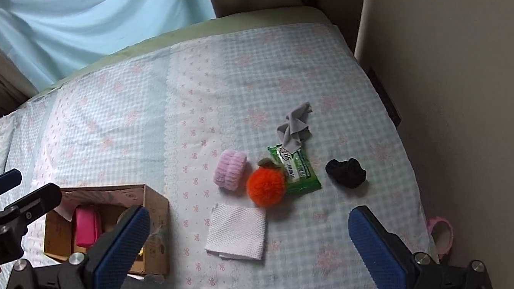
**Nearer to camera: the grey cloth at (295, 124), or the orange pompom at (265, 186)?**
orange pompom

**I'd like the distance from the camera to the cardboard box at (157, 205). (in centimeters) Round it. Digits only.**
44

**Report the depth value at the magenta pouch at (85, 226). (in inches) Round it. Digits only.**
17

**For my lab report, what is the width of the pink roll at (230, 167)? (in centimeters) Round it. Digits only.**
5

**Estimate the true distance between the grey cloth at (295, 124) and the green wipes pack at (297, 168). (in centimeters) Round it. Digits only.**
9

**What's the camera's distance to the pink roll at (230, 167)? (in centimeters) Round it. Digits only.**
46

